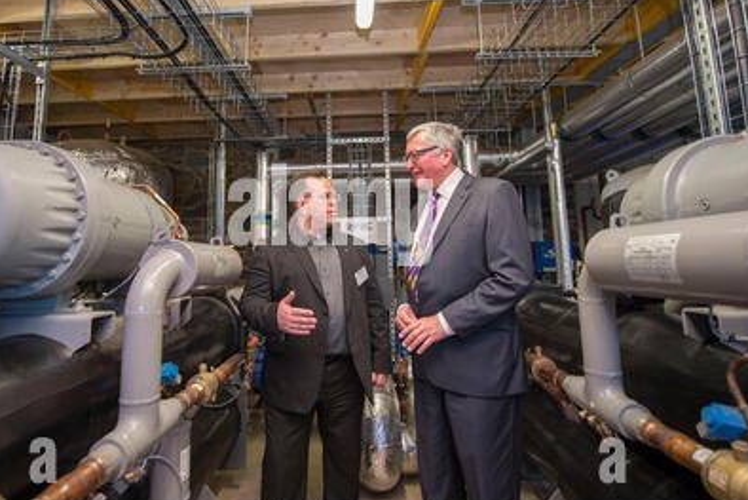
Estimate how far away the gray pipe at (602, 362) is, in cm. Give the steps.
Opposite edges: (584, 264), (641, 438)
Physical size ≈ 41.9 cm
Size in the image = √((641 - 584)² + (438 - 264)²) = 183 px
Focal length ≈ 390 px
Distance from the camera = focal length × physical size / size in the image = 390 × 41.9 / 183 = 89.3 cm
